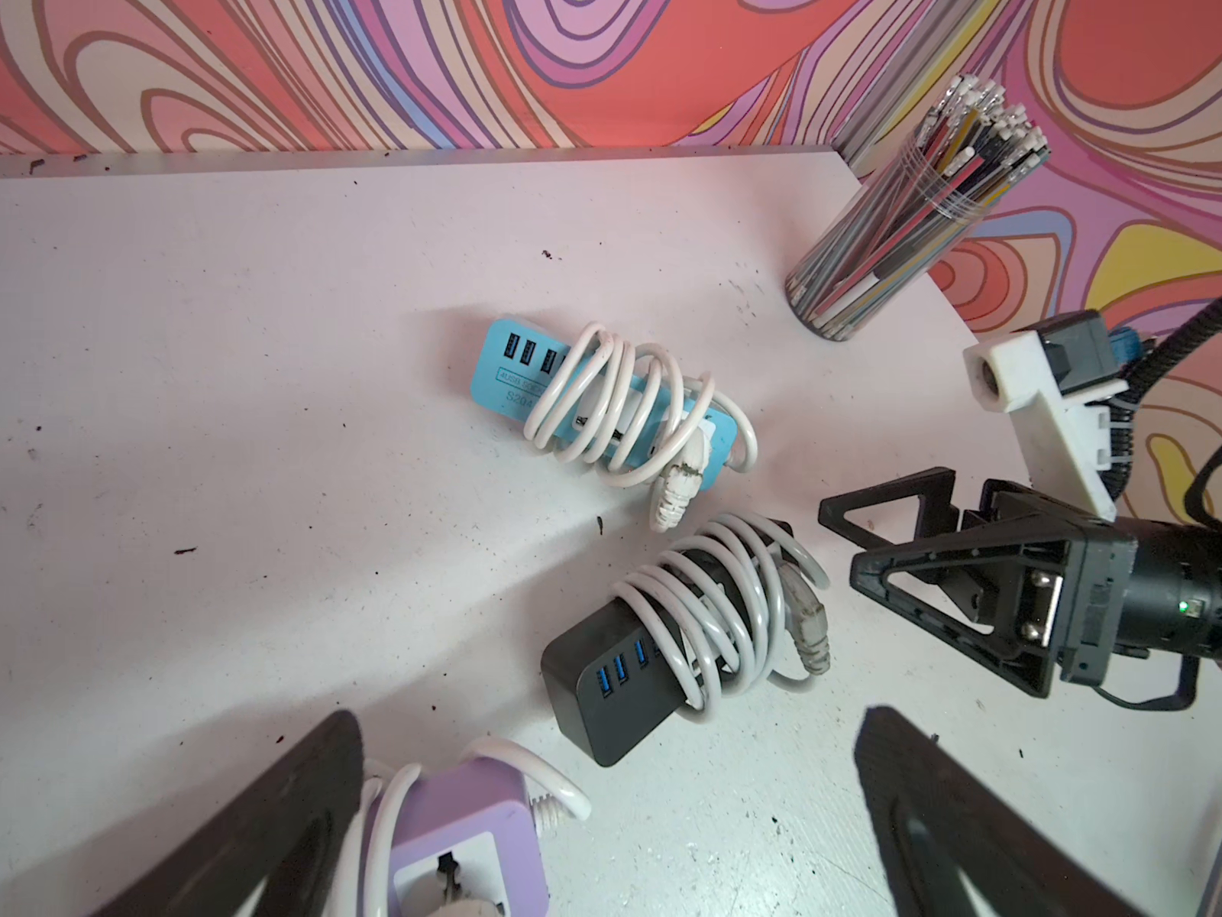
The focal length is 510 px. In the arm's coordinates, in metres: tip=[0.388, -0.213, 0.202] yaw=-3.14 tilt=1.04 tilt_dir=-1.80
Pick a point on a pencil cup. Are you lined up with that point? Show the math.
Pencil cup: at (909, 215)
Going straight down, the gripper lands at: (491, 758)
Gap right in the picture ≈ 0.267 m
Gap up in the picture ≈ 0.339 m
Picture right, in the arm's axes = (cos(yaw), sin(yaw)) = (cos(-3.14), sin(-3.14)) = (-1.000, -0.002)
Picture up, in the arm's axes = (-sin(yaw), cos(yaw)) = (0.002, -1.000)
Move = gap right × picture right + gap up × picture up = 0.267 × (-1.000, -0.002) + 0.339 × (0.002, -1.000) = (-0.266, -0.340) m
New position = tip + move = (0.388, -0.213) + (-0.266, -0.340) = (0.122, -0.553) m
Distance to move = √((-0.266)² + (-0.340)²) = 0.432 m
Lined up (within 0.02 m)? 0.432 ≥ 0.02, so no
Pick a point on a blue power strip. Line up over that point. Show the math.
Blue power strip: at (522, 358)
Going straight down, the gripper lands at: (491, 758)
Gap right in the picture ≈ -0.003 m
Gap up in the picture ≈ 0.183 m
Picture right, in the arm's axes = (cos(yaw), sin(yaw)) = (cos(-3.14), sin(-3.14)) = (-1.000, -0.002)
Picture up, in the arm's axes = (-sin(yaw), cos(yaw)) = (0.002, -1.000)
Move = gap right × picture right + gap up × picture up = -0.003 × (-1.000, -0.002) + 0.183 × (0.002, -1.000) = (0.003, -0.183) m
New position = tip + move = (0.388, -0.213) + (0.003, -0.183) = (0.391, -0.396) m
Distance to move = √(0.003² + (-0.183)²) = 0.183 m
Lined up to begin with (within 0.02 m)? 0.183 ≥ 0.02, so no
